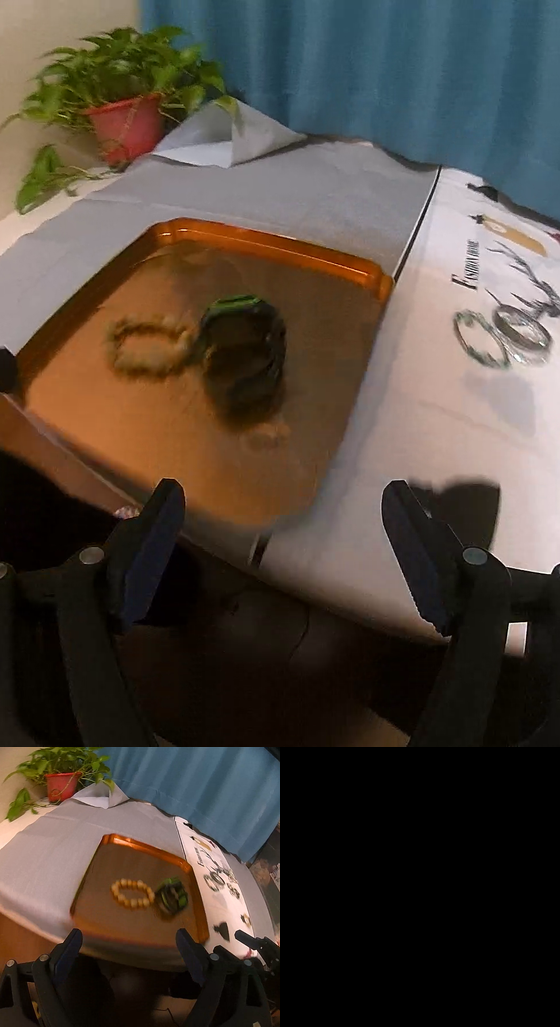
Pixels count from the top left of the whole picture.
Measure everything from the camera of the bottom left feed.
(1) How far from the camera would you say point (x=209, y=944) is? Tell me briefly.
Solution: The depth is 0.236 metres.
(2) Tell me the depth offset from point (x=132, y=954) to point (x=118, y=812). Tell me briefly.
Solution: Approximately 0.288 metres.
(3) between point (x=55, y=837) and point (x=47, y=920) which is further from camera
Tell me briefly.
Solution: Point (x=55, y=837) is further.
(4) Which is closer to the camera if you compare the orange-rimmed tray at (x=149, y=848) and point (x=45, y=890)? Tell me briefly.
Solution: Point (x=45, y=890).
